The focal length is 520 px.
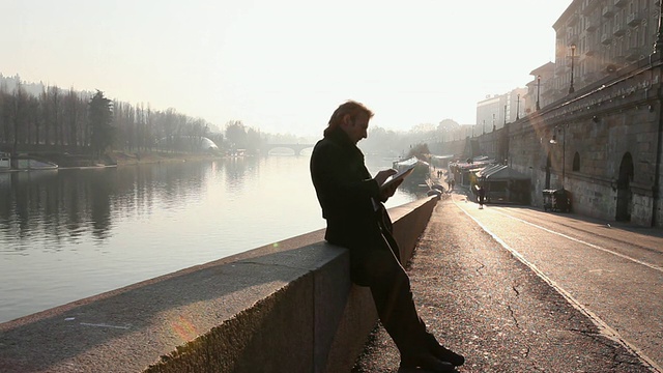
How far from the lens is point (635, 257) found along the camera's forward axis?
33.7 ft

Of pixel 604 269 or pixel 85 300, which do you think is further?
pixel 604 269

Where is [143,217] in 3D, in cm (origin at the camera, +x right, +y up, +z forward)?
(-1505, -245, 4169)

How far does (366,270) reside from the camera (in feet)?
11.4

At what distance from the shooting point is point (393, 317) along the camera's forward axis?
347 centimetres

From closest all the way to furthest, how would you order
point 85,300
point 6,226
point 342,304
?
point 85,300
point 342,304
point 6,226

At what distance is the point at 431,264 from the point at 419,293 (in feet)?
7.86

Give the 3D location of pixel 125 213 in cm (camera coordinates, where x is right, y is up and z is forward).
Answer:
(-1695, -226, 4294)

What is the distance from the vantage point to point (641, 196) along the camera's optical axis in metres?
22.0

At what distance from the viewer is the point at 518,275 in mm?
7859

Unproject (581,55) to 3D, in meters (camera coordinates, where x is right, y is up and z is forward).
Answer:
(30.55, 16.00, 63.59)

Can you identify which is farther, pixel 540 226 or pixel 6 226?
pixel 6 226

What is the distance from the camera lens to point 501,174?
48719 mm

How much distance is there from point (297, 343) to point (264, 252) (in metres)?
1.20

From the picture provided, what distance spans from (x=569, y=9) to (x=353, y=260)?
251 ft

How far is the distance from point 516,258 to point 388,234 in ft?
22.4

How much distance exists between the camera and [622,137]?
24891mm

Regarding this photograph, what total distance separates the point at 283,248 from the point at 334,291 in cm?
85

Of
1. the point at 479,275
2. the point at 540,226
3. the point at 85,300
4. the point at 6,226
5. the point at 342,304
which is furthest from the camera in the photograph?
the point at 6,226

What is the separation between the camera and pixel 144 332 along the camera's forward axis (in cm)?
171

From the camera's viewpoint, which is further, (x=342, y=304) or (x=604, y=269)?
(x=604, y=269)

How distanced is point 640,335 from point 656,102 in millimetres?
19715

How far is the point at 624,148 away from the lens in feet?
81.2
